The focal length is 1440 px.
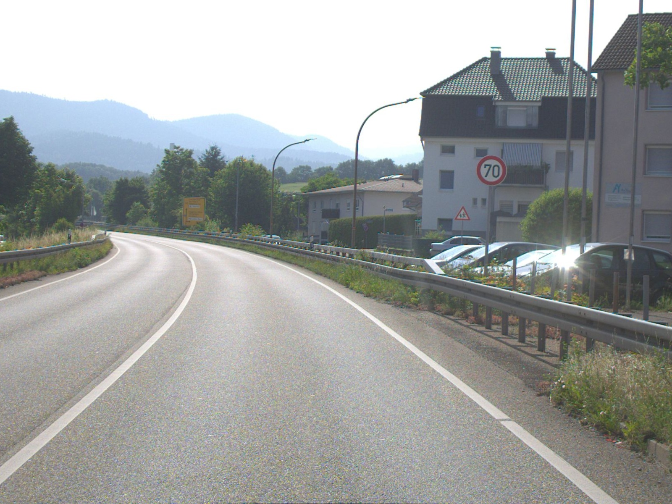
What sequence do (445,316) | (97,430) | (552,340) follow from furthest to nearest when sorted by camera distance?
(445,316) → (552,340) → (97,430)

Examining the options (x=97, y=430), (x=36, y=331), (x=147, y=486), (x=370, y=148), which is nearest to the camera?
(x=147, y=486)

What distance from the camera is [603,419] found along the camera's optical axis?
432 inches

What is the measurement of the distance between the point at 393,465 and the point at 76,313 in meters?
16.9

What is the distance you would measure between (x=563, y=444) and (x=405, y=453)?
124 centimetres

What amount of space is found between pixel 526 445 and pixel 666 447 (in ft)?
3.72

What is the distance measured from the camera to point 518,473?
9070 mm

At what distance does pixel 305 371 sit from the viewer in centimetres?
1531

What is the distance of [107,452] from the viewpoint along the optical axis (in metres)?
9.69

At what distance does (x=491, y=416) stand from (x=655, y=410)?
72.5 inches

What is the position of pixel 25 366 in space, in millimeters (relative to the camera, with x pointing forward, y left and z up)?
(15734, 3396, -1239)

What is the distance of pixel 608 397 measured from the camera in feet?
37.3

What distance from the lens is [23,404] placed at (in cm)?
1226

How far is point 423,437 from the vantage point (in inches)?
418

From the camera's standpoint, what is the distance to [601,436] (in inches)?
421

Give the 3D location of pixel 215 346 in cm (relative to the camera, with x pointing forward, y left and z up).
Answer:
(1844, 155, -121)

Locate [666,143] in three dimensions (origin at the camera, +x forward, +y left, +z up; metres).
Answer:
(57.66, -13.23, 4.33)

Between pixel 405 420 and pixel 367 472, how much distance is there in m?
2.60

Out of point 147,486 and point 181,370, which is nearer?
point 147,486

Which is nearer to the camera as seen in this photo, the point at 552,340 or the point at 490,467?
the point at 490,467

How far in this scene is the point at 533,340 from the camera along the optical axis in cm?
2011

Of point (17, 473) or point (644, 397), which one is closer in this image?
point (17, 473)

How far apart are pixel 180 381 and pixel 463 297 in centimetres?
1262
